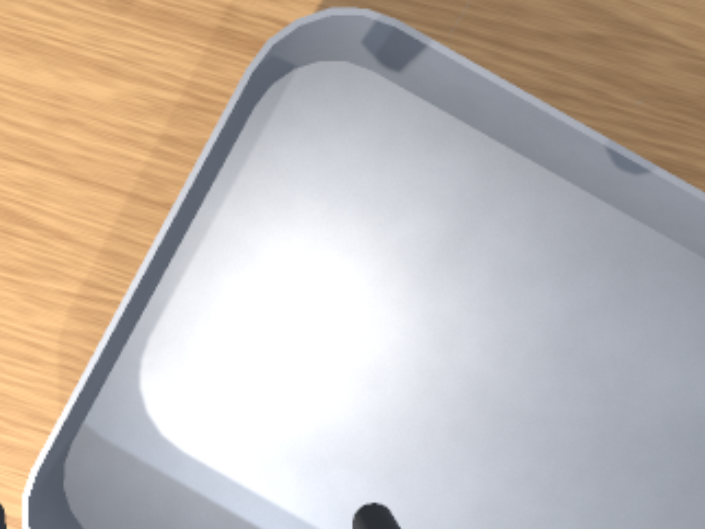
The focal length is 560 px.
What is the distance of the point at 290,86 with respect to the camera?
0.236 metres

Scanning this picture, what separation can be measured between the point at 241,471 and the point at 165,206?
4.65 inches

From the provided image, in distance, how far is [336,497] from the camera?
0.233 m

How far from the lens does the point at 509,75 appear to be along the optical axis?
9.98 inches

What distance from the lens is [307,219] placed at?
0.773ft

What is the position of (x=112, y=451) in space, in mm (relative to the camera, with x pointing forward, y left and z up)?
(218, 104, -81)

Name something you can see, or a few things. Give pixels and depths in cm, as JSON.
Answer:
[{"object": "tray", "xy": [482, 398], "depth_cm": 24.5}]

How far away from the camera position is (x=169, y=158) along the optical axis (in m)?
0.230

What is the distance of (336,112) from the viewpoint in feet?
0.784

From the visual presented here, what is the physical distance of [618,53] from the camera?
0.854 feet

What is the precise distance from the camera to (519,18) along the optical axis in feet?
0.836

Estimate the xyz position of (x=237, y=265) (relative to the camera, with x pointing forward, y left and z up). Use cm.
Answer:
(23.0, 4.9, -0.1)
